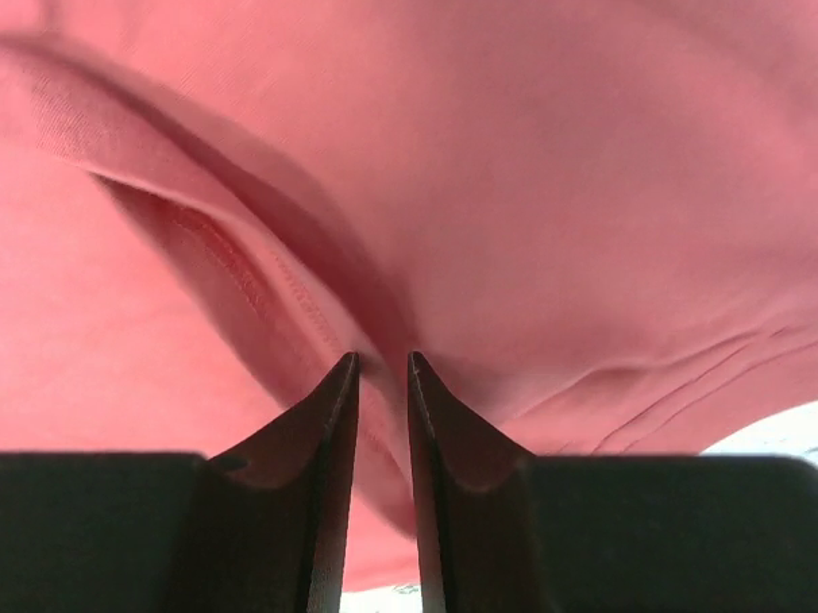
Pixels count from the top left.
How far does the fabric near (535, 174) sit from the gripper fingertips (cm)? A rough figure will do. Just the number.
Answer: 6
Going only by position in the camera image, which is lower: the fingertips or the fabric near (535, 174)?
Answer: the fingertips
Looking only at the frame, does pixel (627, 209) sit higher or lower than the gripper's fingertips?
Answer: higher
